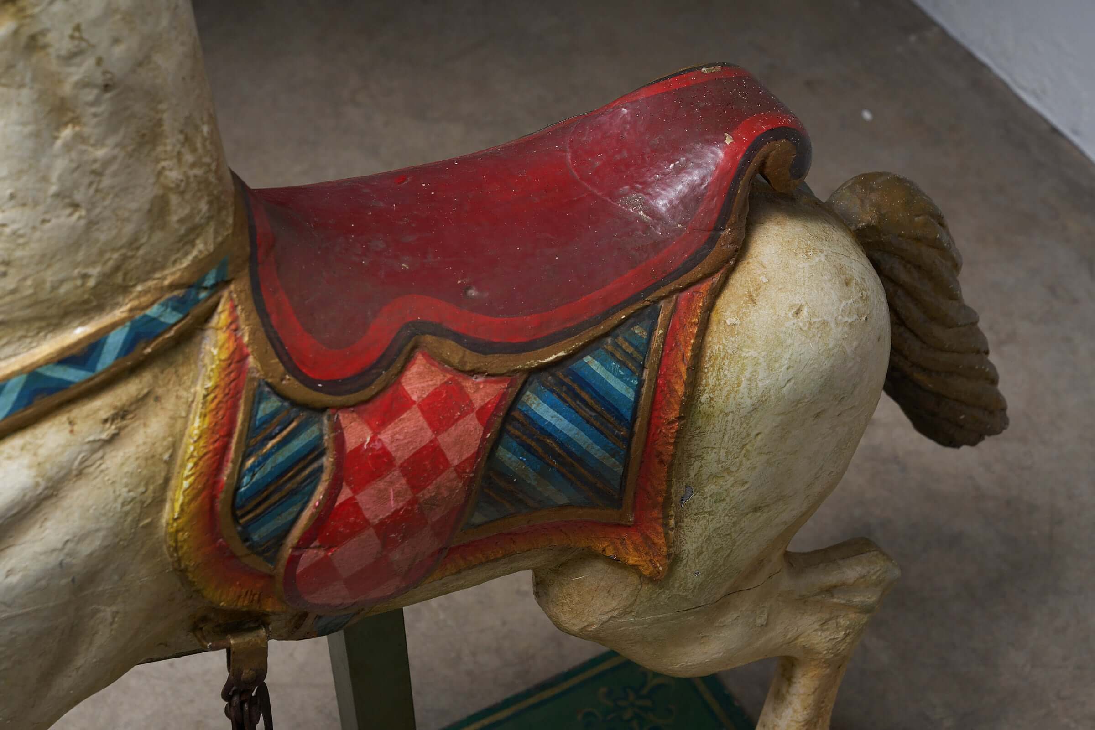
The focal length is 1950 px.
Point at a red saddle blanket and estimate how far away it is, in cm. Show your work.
Location: (518, 235)
Edges: (260, 318), (803, 135)
Size in pixels = √((803 - 260)² + (318 - 135)²) = 573 px
Physical size ≈ 37.2 cm
Distance = focal length · physical size / size in pixels = 1950 · 37.2 / 573 = 126.6 cm
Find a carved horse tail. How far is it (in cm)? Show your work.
Location: (924, 311)
Edges: (874, 173), (972, 444)
Size in pixels = √((972 - 874)² + (444 - 173)²) = 288 px
Physical size ≈ 21.5 cm
Distance = focal length · physical size / size in pixels = 1950 · 21.5 / 288 = 145.6 cm
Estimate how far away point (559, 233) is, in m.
1.271
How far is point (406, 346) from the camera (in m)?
1.202
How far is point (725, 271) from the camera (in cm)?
127.6
